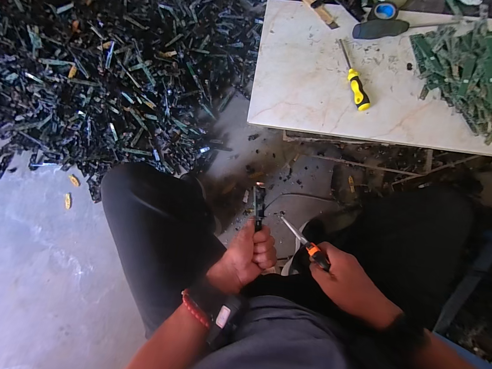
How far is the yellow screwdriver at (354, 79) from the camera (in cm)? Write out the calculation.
Edge pixels: (338, 39), (367, 109)
True size parallel to the image plane ≈ 14.6 cm
Apparent size = sqrt((367 - 338)^2 + (109 - 39)^2) = 76 px
Focal length ≈ 220 px
Depth = focal length * true size / apparent size = 220 * 14.6 / 76 = 42.3 cm
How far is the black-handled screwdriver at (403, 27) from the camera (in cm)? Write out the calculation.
Edge pixels: (352, 37), (459, 22)
True size parallel to the image plane ≈ 21.6 cm
Apparent size = sqrt((459 - 352)^2 + (37 - 22)^2) = 108 px
Depth = focal length * true size / apparent size = 220 * 21.6 / 108 = 44.0 cm
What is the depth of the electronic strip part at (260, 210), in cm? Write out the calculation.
Edge pixels: (259, 182), (259, 230)
True size parallel to the image plane ≈ 8.5 cm
Apparent size = 230 - 182 = 48 px
Depth = focal length * true size / apparent size = 220 * 8.5 / 48 = 39.0 cm
